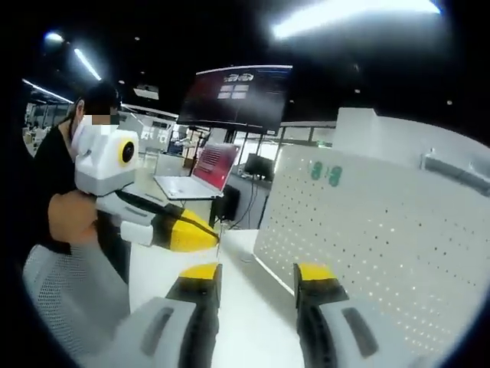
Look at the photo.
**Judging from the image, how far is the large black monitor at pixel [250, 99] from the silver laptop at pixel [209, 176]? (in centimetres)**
42.9 centimeters.

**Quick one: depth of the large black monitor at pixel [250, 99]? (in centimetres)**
63.1 centimeters.

